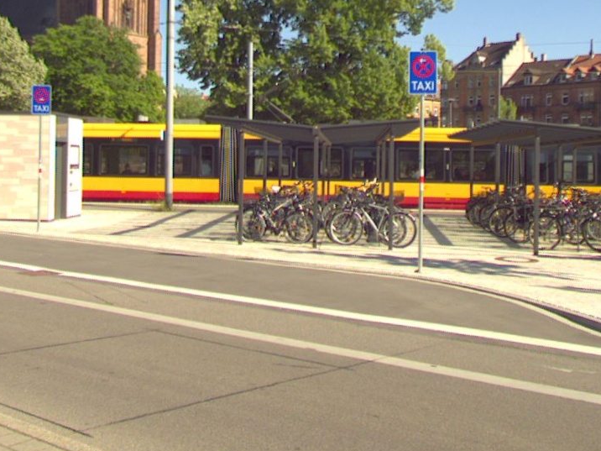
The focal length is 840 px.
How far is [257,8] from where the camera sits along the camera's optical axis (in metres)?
67.9

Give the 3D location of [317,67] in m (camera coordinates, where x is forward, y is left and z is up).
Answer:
(61.09, -1.24, 11.28)

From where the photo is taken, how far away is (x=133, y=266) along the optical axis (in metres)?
13.3

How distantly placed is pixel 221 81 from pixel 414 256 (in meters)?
46.1

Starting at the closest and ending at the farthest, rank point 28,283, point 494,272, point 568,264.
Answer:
point 28,283 → point 494,272 → point 568,264

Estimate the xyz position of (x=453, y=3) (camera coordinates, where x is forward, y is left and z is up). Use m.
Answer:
(59.52, -11.00, 15.46)

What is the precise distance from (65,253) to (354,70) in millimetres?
49319

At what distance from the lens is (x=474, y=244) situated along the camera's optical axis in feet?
60.9

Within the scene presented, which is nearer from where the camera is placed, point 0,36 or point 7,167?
point 7,167

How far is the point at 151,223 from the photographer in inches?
922

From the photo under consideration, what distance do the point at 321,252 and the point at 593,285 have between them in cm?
575

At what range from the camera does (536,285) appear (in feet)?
38.3

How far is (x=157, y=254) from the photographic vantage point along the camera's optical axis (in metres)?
14.6

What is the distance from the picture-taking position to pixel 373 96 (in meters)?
57.5

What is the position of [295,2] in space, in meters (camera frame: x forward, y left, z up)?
(57.96, 0.33, 15.26)

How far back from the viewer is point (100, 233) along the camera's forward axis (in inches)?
784

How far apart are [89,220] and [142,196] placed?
351 inches

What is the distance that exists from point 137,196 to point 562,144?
712 inches

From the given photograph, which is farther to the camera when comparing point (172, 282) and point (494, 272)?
point (494, 272)

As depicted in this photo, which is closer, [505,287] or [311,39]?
[505,287]

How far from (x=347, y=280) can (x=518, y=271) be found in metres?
3.70

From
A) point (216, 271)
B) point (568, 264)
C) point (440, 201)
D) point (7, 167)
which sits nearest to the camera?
point (216, 271)

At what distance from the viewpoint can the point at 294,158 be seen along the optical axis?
1290 inches
